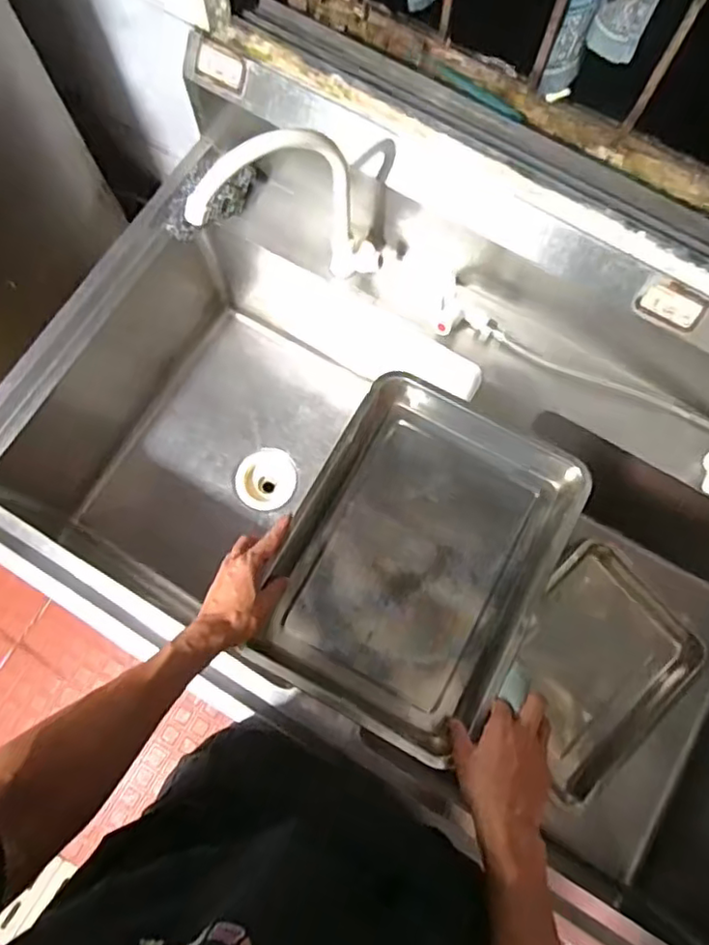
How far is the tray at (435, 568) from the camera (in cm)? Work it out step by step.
Edges: (486, 416), (338, 711)
Actual size ≈ 39.3 cm
Size in the image = √((486 − 338)² + (711 − 416)²) = 330 px
Focal length ≈ 630 px
Distance from the camera = focal length × actual size / size in the image = 630 × 39.3 / 330 = 75.0 cm
